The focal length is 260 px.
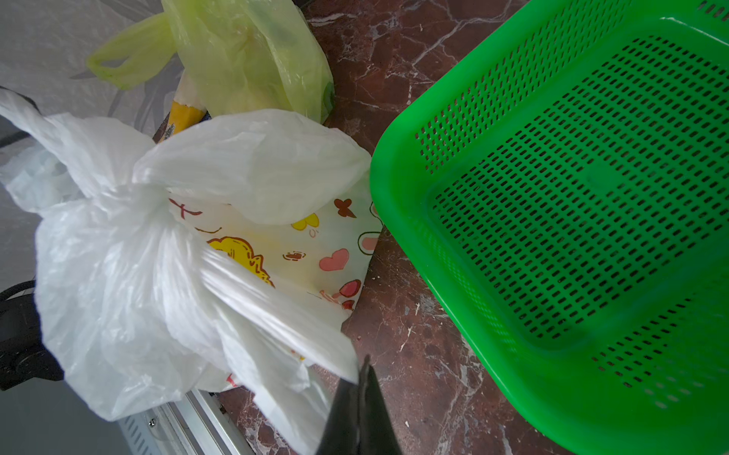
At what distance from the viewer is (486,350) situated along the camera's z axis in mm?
171

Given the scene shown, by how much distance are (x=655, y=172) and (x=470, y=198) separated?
0.16 metres

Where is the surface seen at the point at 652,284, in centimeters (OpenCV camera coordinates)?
(25.3, 4.5, 21.8)

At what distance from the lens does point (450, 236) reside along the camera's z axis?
28.3cm

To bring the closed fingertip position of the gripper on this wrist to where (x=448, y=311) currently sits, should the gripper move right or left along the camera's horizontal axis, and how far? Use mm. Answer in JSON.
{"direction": "right", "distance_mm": 67}

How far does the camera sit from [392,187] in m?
0.23

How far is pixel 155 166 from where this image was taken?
0.361 feet

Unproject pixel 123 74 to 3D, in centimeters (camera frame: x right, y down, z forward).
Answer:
(-22.4, -13.9, 24.6)

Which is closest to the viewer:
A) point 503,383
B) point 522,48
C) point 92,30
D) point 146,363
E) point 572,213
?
point 146,363

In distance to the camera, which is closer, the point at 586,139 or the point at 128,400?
the point at 128,400

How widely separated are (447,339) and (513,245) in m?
0.11

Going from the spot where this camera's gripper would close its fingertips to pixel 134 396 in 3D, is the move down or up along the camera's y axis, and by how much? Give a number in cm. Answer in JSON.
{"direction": "down", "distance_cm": 3.2}

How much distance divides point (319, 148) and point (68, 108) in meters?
0.58

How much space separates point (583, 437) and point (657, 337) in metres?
0.11

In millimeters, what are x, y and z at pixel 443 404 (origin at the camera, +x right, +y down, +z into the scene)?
(86, 163, 253)

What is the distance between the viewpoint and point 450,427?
24.7cm

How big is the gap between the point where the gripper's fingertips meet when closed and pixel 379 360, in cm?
20.6

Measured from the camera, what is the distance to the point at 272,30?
27.5cm

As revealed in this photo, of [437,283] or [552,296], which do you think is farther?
[552,296]

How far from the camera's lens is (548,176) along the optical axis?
26.7cm

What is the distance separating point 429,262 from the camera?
0.643 feet

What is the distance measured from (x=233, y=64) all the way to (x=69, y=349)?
0.889 ft

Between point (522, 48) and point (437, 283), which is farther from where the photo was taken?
point (522, 48)

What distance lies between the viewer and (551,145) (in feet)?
0.89

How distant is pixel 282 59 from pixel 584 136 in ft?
1.07

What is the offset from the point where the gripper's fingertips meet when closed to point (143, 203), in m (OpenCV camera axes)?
(-0.090, -0.061, 0.013)

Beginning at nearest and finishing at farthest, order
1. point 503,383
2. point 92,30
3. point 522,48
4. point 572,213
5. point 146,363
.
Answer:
point 146,363 → point 503,383 → point 522,48 → point 572,213 → point 92,30
